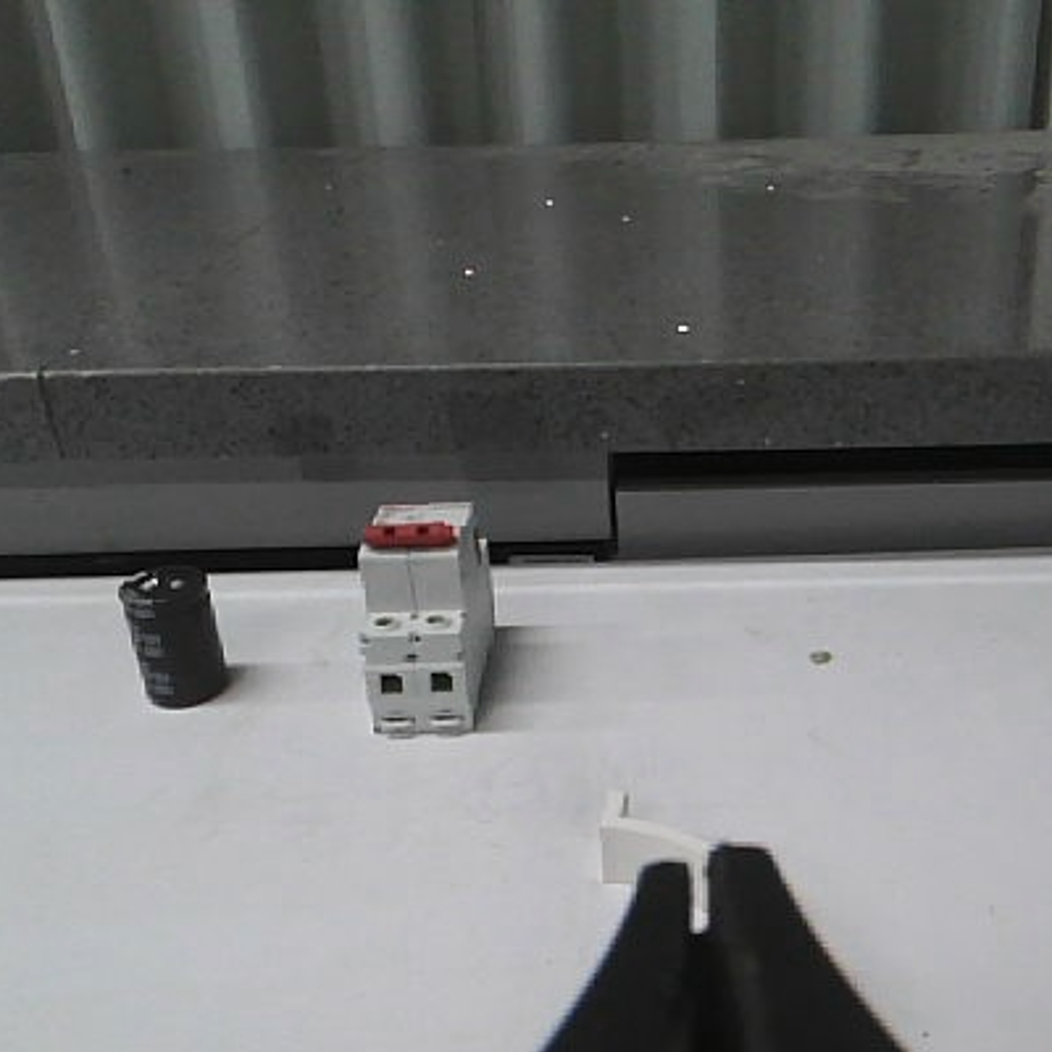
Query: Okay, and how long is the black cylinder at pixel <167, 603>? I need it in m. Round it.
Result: 0.05 m
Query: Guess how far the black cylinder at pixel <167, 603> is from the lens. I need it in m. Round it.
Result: 0.47 m
